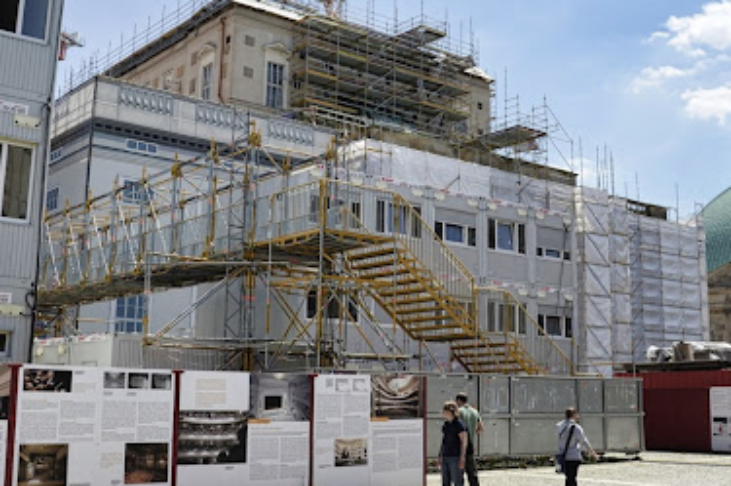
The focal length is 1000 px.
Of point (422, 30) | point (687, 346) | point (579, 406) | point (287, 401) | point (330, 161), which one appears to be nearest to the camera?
point (287, 401)

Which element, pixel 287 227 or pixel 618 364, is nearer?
pixel 287 227

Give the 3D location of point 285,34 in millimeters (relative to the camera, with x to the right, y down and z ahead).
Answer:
(-4643, -12109, 57729)

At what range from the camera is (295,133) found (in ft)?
160

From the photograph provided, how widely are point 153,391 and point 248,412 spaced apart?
5.69 feet

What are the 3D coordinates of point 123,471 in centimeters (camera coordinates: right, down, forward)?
(-360, 339, 1530)

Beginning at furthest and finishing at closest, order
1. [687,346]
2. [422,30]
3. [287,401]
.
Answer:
[422,30] → [687,346] → [287,401]

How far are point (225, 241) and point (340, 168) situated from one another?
7.54 meters

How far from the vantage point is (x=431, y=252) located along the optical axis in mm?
34764

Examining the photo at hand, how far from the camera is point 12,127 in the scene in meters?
19.3

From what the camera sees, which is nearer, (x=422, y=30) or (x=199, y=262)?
(x=199, y=262)

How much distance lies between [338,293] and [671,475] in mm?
10412

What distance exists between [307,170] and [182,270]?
251 inches

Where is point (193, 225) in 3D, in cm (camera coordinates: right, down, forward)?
(-542, -57, 3187)

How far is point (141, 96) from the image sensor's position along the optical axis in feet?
143

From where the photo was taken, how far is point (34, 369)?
577 inches

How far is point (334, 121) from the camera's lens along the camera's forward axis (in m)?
53.0

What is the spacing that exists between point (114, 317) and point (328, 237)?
52.0 feet

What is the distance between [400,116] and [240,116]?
17315mm

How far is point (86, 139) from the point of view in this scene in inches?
1636

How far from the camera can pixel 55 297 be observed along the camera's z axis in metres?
34.2

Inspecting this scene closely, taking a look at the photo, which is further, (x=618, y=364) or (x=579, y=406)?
(x=618, y=364)

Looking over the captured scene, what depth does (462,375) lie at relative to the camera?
22.8 metres
